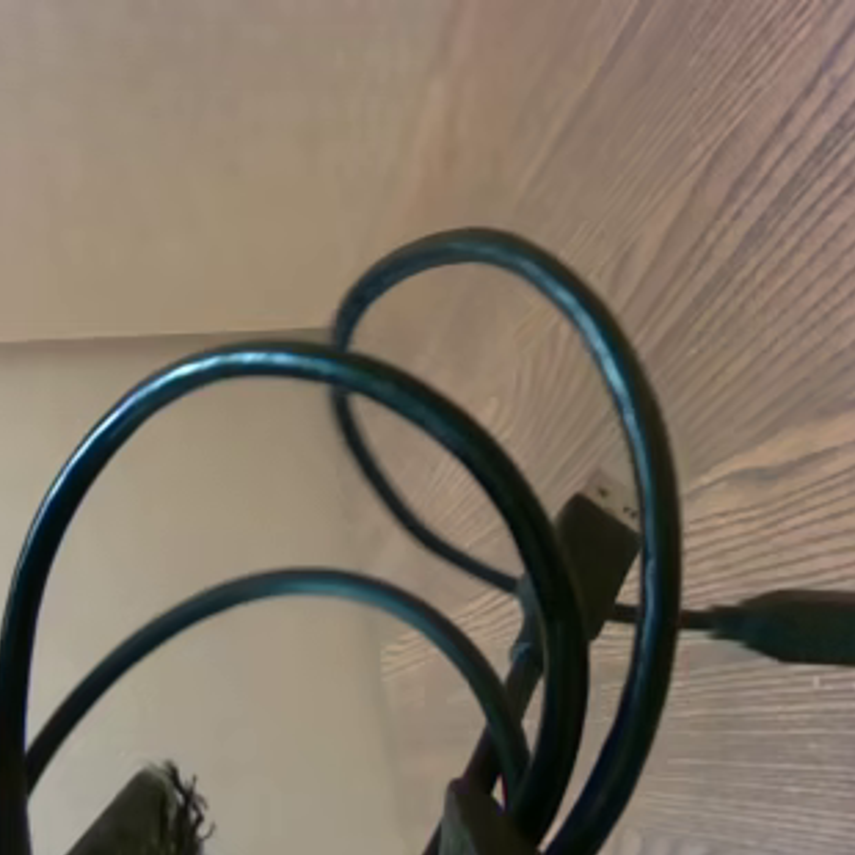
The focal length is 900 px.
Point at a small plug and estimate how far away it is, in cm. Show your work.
Position in the image: (798, 624)
Endpoints: (814, 664), (818, 592)
Span in pixels = sqrt((818 - 814)^2 + (664 - 592)^2) = 72 px
Physical span ≈ 2.8 cm
Distance = focal length * physical span / span in pixels = 900 * 2.8 / 72 = 35.0 cm
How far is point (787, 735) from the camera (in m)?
0.36
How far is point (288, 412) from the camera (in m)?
1.10
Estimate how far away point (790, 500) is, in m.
0.34
